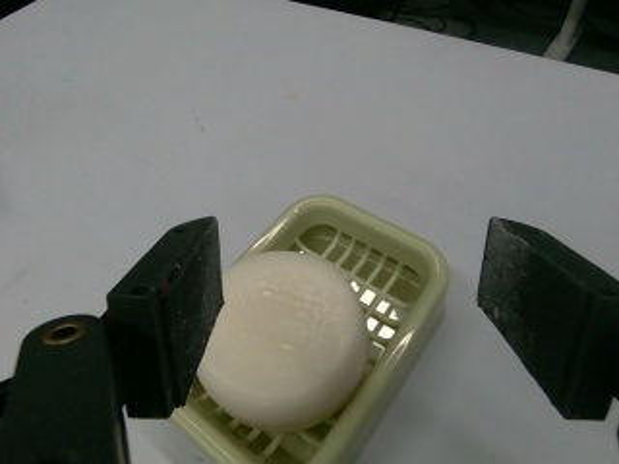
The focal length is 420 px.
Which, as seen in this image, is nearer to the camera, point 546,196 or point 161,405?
point 161,405

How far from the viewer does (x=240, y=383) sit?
0.462 feet

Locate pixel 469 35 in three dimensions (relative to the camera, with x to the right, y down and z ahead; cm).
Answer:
(56.6, -69.7, 147.3)

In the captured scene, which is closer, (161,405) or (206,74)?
(161,405)

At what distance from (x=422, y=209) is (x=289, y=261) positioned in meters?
0.105

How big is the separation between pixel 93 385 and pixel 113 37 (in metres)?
0.432

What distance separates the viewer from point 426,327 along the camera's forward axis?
171 mm

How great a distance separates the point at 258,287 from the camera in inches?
6.29

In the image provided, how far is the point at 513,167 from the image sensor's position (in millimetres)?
248

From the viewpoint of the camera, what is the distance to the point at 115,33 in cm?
40.5

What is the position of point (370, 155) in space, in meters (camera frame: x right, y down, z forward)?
(0.039, -0.049, 0.268)

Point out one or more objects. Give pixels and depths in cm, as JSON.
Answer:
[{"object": "white soap", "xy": [285, 339], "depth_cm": 14.6}, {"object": "green tray", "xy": [411, 261], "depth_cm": 18.9}]

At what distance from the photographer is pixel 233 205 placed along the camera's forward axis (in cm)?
25.7

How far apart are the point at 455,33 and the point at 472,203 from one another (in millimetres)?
1501

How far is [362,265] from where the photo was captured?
20.3 centimetres

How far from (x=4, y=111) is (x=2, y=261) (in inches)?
6.63

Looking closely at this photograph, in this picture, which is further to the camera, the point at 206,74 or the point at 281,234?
the point at 206,74

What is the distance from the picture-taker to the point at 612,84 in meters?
0.282
